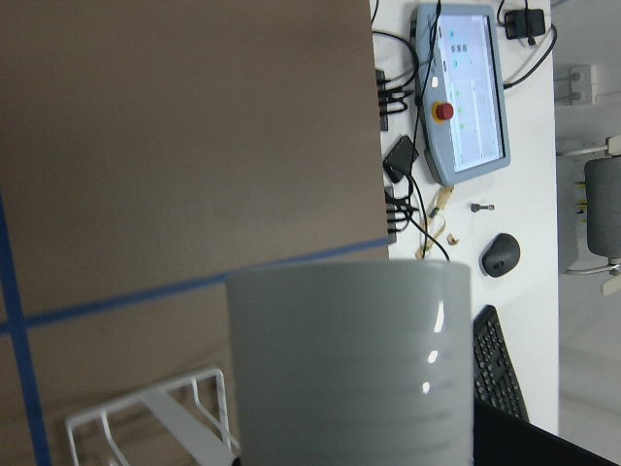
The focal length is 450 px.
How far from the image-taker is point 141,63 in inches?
14.81

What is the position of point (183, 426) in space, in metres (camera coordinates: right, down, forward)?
(-0.094, 0.144, 0.331)

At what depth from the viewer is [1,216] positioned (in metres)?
0.322

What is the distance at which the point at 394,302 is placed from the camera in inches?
3.57

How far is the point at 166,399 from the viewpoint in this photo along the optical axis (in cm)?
37.4

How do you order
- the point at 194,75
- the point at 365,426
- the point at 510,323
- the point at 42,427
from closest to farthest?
the point at 365,426 < the point at 42,427 < the point at 194,75 < the point at 510,323

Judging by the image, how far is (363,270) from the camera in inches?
3.59

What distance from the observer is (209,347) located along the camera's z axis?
1.403ft

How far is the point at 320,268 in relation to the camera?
0.092 m

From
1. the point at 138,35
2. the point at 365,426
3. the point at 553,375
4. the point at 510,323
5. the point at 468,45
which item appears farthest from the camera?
the point at 553,375

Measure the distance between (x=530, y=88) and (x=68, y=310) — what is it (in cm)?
97.6

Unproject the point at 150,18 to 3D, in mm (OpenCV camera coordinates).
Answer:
(-136, -180, 379)

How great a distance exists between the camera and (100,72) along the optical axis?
357 mm

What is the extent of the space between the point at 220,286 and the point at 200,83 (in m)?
0.189

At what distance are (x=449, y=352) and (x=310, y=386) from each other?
3.2 centimetres

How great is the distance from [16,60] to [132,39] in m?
0.088

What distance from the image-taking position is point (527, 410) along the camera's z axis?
103.6 cm

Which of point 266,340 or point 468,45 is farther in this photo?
point 468,45

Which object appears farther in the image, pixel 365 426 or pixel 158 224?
pixel 158 224

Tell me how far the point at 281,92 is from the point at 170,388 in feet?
1.001

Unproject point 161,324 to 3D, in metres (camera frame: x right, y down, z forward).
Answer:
(-0.133, 0.083, 0.398)

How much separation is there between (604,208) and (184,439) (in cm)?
197.8

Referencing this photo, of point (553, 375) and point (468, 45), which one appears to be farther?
point (553, 375)
